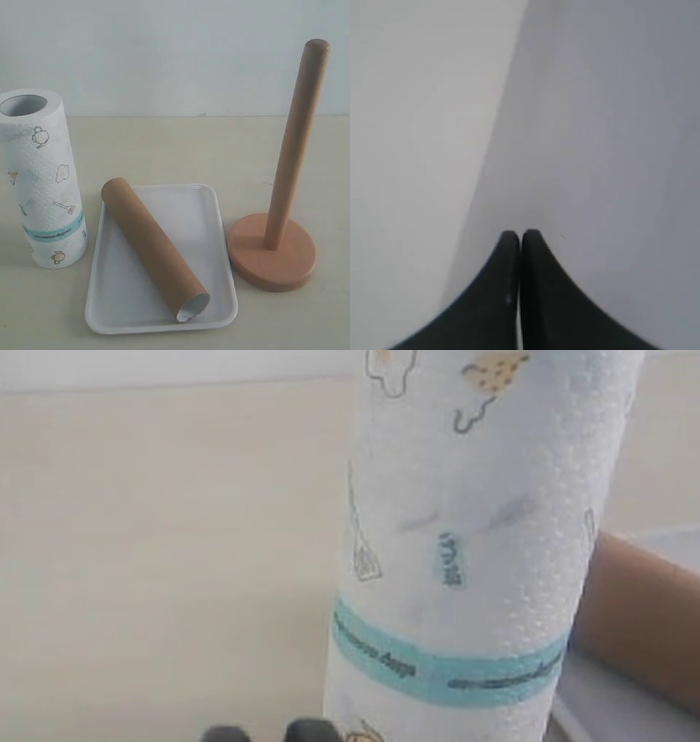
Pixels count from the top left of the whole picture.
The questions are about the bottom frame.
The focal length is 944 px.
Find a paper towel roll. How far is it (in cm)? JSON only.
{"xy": [502, 512], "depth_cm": 26.8}
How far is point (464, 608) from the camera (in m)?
0.285
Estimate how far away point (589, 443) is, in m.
0.262
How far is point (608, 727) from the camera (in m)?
0.384
